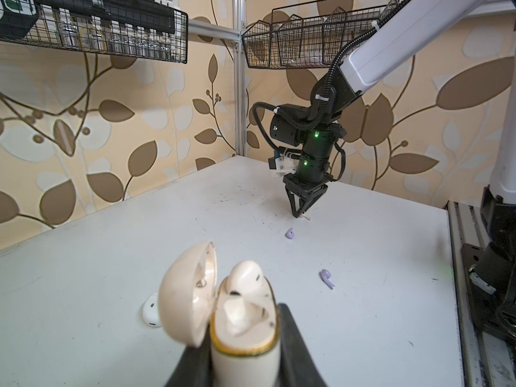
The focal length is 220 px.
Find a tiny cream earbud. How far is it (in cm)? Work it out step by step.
Pixel: (246, 277)
Opposite edges: (226, 287), (261, 269)
Size in pixels = √((261 − 226)² + (287 − 269)²) = 39 px
Actual size ≈ 1.7 cm
Distance from the camera = focal length × actual size / size in pixels = 220 × 1.7 / 39 = 9.6 cm
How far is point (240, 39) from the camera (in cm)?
79.5
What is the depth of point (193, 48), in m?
0.68
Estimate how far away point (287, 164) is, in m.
0.51
